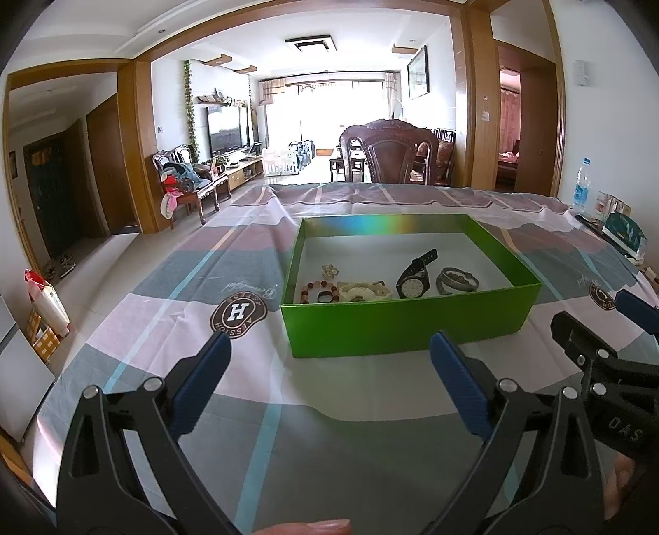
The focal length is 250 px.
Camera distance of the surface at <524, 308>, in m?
About 0.22 metres from the camera.

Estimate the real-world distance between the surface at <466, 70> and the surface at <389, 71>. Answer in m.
I'd say 3.99 metres.

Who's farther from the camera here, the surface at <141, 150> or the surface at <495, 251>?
I think the surface at <141, 150>.

